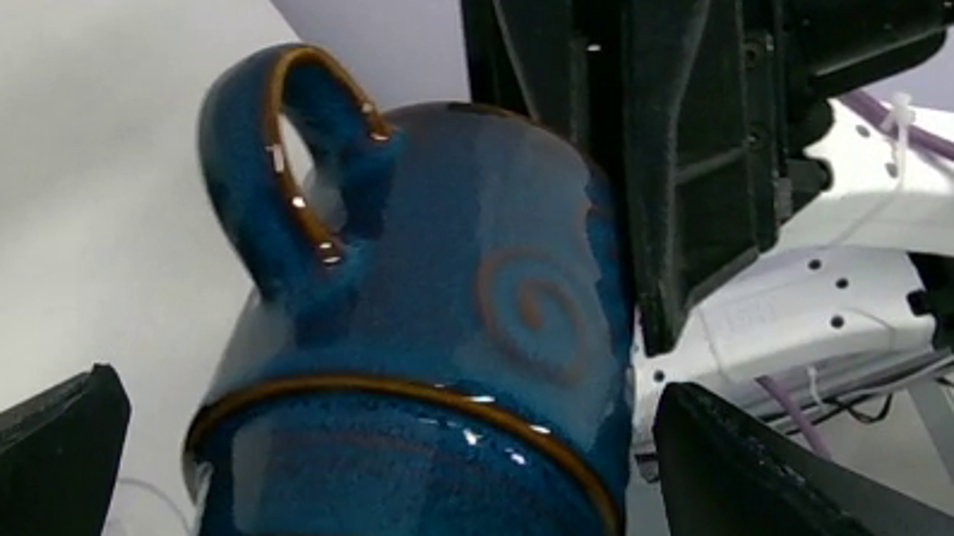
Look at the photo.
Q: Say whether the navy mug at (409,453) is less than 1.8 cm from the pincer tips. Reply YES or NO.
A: NO
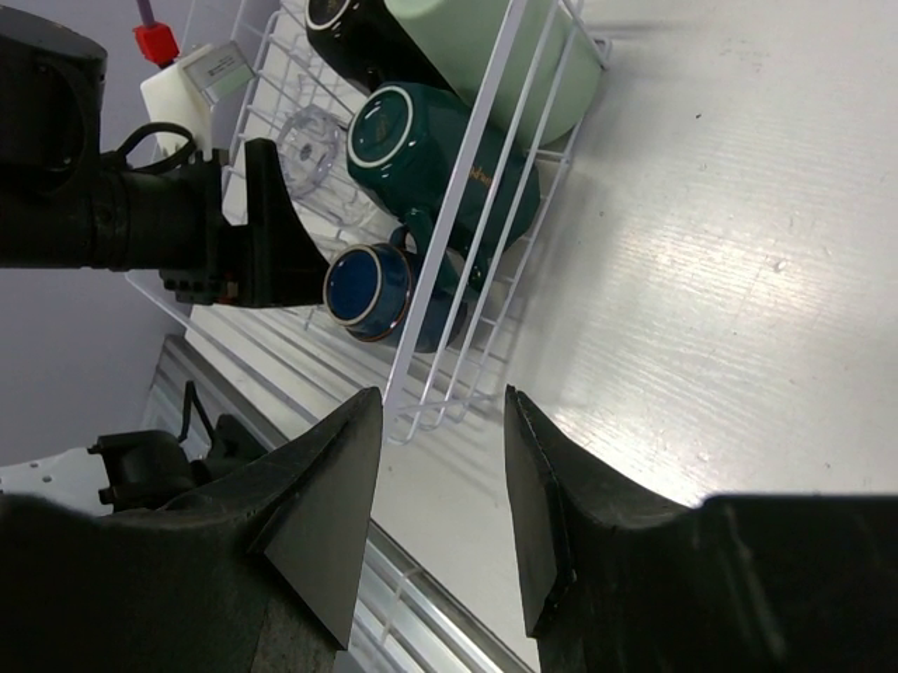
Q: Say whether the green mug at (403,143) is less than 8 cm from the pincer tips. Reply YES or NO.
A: NO
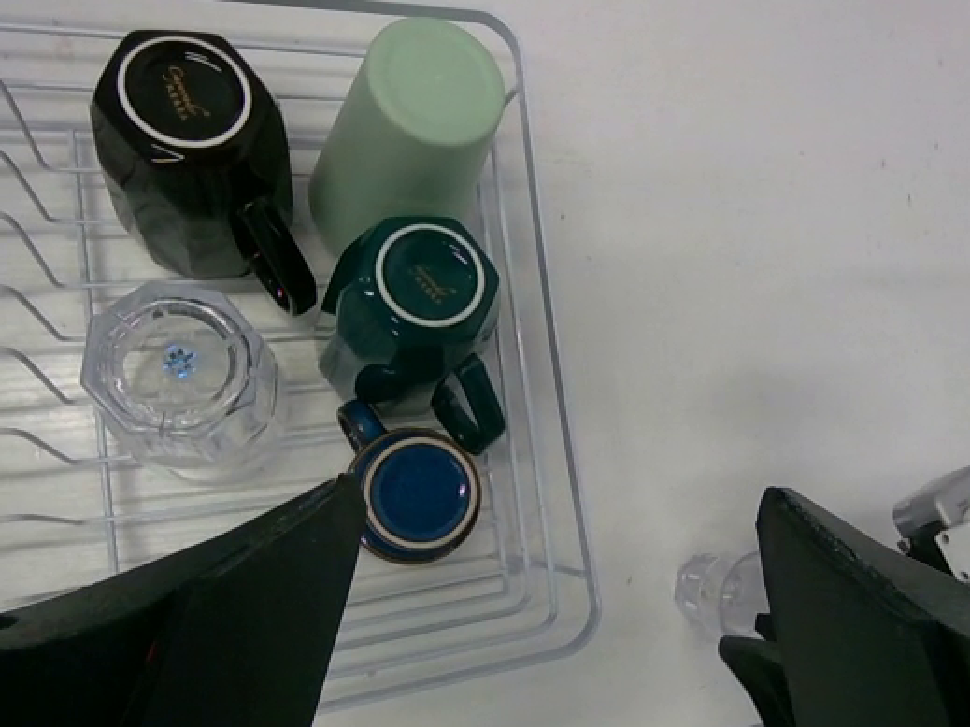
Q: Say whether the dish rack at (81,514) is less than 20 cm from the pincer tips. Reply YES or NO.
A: NO
